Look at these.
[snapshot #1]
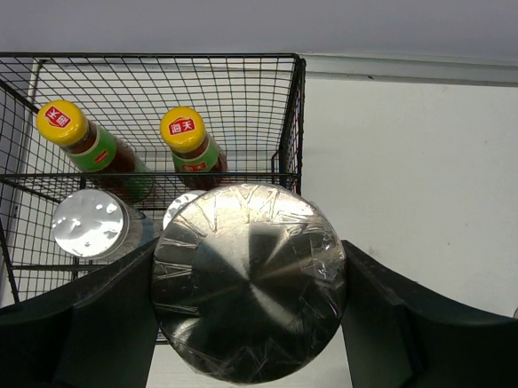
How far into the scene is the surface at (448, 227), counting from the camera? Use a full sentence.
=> The distance from the camera to the surface at (448, 227) is 47.2 centimetres.
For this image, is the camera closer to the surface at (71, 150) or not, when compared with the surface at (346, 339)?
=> No.
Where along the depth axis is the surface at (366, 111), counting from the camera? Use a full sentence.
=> The surface at (366, 111) lies at roughly 51.2 centimetres from the camera.
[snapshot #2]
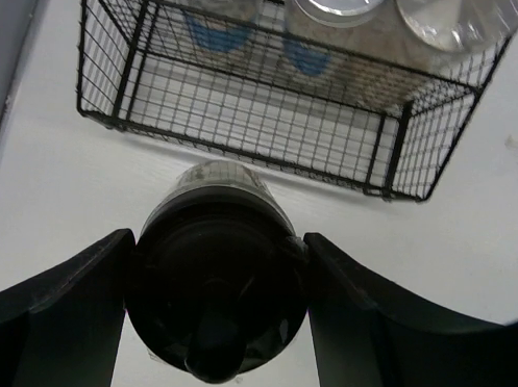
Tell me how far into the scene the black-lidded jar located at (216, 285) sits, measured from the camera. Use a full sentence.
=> Relative to the camera, the black-lidded jar located at (216, 285) sits at a depth of 11.6 centimetres.
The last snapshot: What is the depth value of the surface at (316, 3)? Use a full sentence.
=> The distance between the lens and the surface at (316, 3) is 22.0 centimetres.
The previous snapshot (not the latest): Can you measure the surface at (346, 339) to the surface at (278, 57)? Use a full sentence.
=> Between the surface at (346, 339) and the surface at (278, 57), the distance is 21.6 centimetres.
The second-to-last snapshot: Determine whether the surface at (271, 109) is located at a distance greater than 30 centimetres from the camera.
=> Yes.
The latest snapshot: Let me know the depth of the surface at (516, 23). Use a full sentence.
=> The surface at (516, 23) lies at roughly 21.8 centimetres from the camera.
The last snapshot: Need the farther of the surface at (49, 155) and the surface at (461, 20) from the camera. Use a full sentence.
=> Given the surface at (49, 155) and the surface at (461, 20), the farther one from the lens is the surface at (49, 155).
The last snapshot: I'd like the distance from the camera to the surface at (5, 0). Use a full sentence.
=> By my estimate, the surface at (5, 0) is 38.9 centimetres from the camera.
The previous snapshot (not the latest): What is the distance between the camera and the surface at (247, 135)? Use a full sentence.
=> The camera's distance to the surface at (247, 135) comes out to 49.8 centimetres.
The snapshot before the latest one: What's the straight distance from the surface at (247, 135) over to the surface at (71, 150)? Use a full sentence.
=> The Euclidean distance from the surface at (247, 135) to the surface at (71, 150) measures 26.2 centimetres.
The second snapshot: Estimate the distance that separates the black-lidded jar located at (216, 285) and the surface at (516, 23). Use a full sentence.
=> Taking depth into account, the black-lidded jar located at (216, 285) and the surface at (516, 23) are 21.2 centimetres apart.
